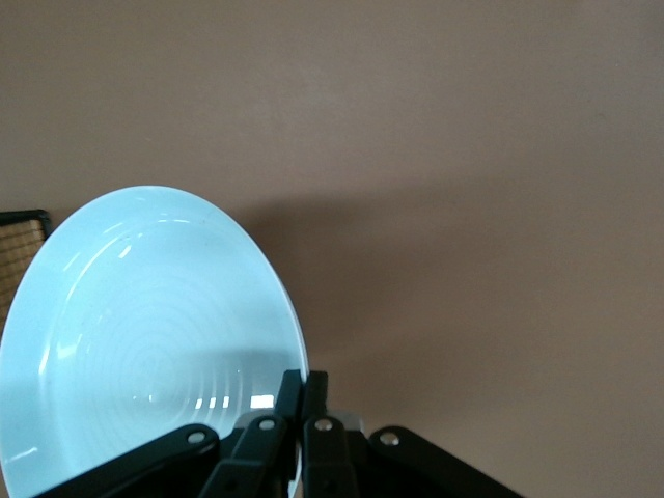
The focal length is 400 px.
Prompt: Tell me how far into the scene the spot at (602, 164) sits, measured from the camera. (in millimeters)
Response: 482mm.

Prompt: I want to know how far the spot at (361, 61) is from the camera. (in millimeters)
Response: 446mm.

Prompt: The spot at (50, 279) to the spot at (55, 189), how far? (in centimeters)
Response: 33.6cm.

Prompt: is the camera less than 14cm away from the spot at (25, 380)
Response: No.

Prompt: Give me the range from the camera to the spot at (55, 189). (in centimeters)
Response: 46.8cm.

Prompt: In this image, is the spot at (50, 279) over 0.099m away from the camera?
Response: Yes.

